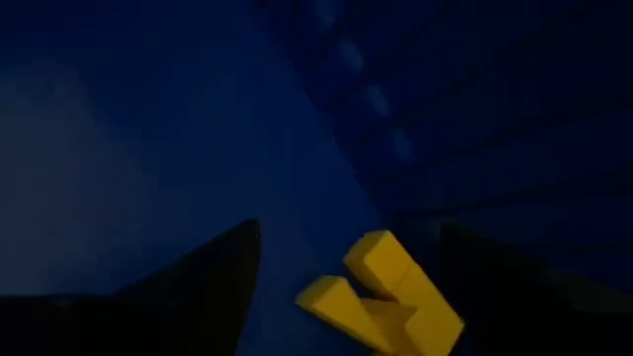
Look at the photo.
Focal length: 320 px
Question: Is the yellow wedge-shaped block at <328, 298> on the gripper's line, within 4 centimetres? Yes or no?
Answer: no

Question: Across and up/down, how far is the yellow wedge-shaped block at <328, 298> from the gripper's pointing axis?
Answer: left: 0.5 centimetres, down: 7.3 centimetres

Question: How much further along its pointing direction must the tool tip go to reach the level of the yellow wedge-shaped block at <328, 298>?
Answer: 5.2 centimetres

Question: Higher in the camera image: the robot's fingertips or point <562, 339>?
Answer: the robot's fingertips

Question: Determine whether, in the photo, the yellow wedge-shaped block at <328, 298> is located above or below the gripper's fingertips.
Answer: below

